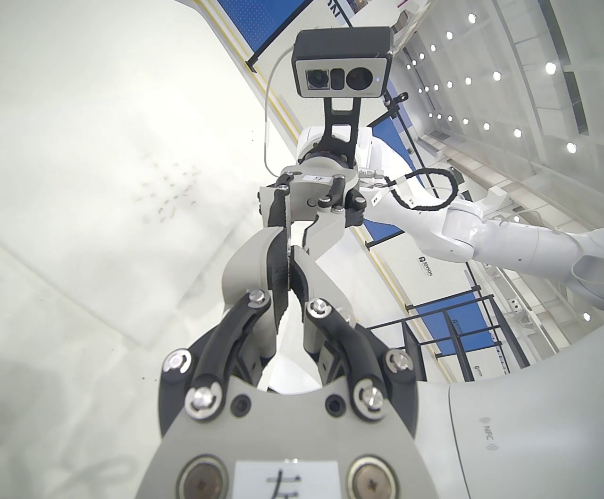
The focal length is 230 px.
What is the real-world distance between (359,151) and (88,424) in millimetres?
348

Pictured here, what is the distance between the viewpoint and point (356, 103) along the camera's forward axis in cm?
18.9

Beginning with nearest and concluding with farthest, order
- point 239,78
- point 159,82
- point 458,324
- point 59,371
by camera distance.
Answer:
point 59,371 < point 159,82 < point 239,78 < point 458,324

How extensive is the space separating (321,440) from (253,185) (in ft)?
1.32

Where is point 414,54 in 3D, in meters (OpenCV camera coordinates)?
(2.770, -4.465, 4.833)

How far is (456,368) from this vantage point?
393.8 cm

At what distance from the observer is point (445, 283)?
3708 mm

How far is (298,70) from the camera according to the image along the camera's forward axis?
155mm

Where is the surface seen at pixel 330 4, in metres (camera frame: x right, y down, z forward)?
(0.382, -2.515, 2.141)

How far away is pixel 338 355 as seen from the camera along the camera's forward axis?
75 millimetres

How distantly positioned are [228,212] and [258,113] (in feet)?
1.21

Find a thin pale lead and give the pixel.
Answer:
(266, 123)

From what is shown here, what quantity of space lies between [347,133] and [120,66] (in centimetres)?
29.1

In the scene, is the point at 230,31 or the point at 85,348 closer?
the point at 85,348

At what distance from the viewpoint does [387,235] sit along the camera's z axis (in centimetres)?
356.0

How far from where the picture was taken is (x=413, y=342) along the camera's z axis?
1.82m

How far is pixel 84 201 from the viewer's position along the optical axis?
0.589 ft

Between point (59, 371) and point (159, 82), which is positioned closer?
point (59, 371)
